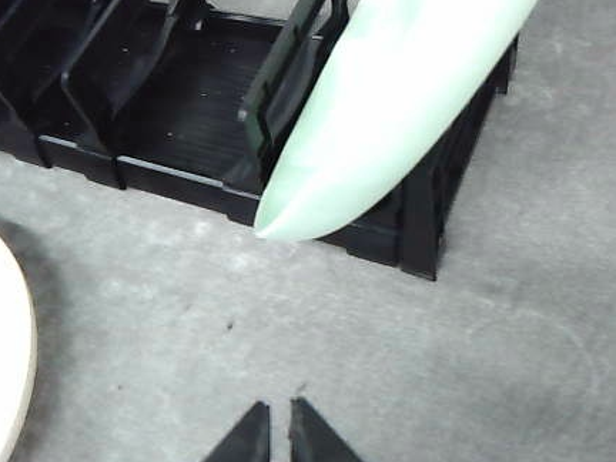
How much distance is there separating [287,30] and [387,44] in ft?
0.161

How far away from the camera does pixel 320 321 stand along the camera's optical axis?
28.0 cm

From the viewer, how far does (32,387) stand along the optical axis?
0.284 m

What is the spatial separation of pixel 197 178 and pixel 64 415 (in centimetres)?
12.3

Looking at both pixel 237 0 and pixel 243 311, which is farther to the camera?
pixel 237 0

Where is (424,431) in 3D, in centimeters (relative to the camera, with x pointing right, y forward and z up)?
(4.5, 24.9, -7.8)

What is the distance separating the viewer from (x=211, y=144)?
1.082 ft

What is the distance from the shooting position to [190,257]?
310mm

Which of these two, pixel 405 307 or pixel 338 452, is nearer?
pixel 338 452

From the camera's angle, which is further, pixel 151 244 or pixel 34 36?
pixel 34 36

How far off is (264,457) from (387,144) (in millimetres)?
93

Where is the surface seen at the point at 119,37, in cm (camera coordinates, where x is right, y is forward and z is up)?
(-8.6, 29.5, 8.7)

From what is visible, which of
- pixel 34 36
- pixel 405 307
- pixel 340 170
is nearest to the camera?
pixel 340 170

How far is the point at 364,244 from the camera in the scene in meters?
0.281

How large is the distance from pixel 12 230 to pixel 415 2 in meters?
0.232

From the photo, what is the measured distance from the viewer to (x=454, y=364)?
26.0cm

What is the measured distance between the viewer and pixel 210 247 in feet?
1.018

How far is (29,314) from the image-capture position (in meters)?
0.292

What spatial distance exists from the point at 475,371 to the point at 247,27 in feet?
0.717

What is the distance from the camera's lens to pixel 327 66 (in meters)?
0.313

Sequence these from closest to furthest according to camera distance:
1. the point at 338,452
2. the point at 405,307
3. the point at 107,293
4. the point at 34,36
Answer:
the point at 338,452 < the point at 405,307 < the point at 107,293 < the point at 34,36

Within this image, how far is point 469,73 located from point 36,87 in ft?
0.853

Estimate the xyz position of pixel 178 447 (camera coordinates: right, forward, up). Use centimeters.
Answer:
(-5.4, 26.3, -9.0)
